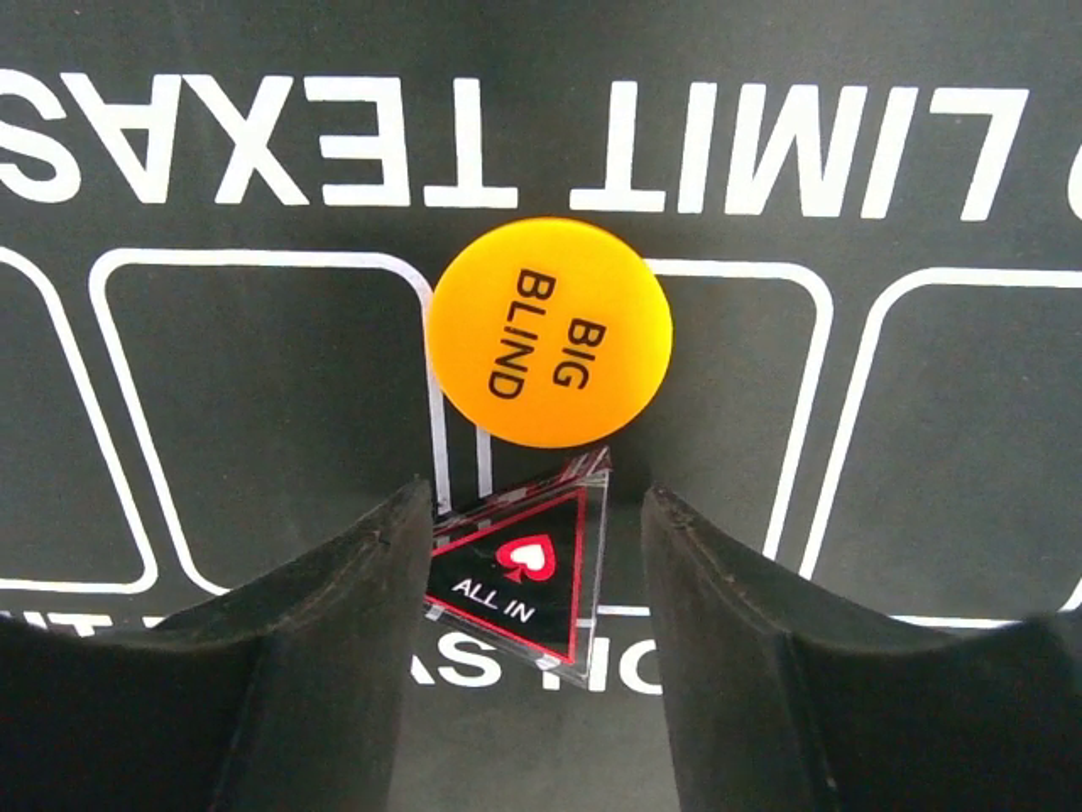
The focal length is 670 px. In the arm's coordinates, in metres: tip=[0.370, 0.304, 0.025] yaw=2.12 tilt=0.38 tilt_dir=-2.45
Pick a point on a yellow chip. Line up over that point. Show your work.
Yellow chip: pixel (550, 320)
Spot straight below the gripper: (535, 500)
Error right in the picture ~ 0.004 m
Error up in the picture ~ 0.042 m
Picture right, in the arm's axes = (cos(yaw), sin(yaw)) = (cos(2.12), sin(2.12)) = (-0.522, 0.853)
Picture up, in the arm's axes = (-sin(yaw), cos(yaw)) = (-0.853, -0.522)
Move = error right * picture right + error up * picture up = 0.004 * (-0.522, 0.853) + 0.042 * (-0.853, -0.522) = (-0.038, -0.019) m
Target = tip + move = (0.370, 0.304) + (-0.038, -0.019) = (0.332, 0.285) m
Length of the move = sqrt((-0.038)**2 + (-0.019)**2) = 0.042 m
Lined up to begin with (within 0.02 m)? 0.042 >= 0.02, so no
